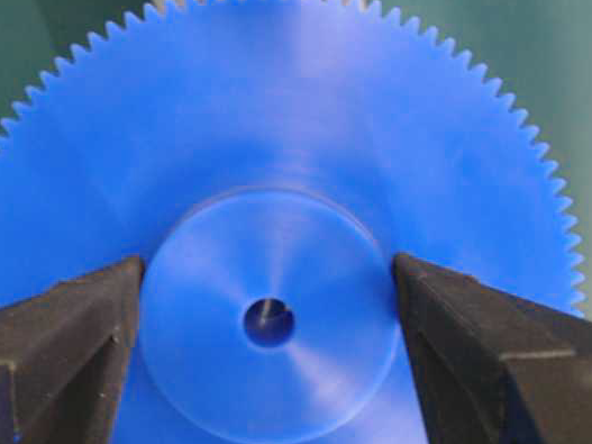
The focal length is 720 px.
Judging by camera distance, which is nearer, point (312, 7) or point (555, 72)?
point (312, 7)

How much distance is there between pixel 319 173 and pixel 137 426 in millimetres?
80

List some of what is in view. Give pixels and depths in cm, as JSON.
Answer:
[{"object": "large gear", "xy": [269, 252], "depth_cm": 16.2}]

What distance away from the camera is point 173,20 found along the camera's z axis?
166mm

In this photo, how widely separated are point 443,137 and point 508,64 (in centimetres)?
7.8

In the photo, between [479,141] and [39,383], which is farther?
[479,141]

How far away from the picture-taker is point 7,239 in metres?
0.174

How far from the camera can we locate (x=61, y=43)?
23.9cm

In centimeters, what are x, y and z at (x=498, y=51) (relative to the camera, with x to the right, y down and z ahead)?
(6.6, -5.6, 23.6)

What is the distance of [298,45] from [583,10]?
11.3cm

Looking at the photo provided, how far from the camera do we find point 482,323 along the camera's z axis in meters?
0.112

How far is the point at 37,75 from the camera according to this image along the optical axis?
0.245m

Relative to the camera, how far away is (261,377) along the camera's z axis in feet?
0.550

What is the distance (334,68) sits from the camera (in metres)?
0.170

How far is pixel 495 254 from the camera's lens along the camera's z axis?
0.590 feet

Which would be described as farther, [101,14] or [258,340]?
[101,14]

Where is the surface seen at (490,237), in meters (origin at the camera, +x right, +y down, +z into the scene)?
(0.049, 0.004, 0.179)
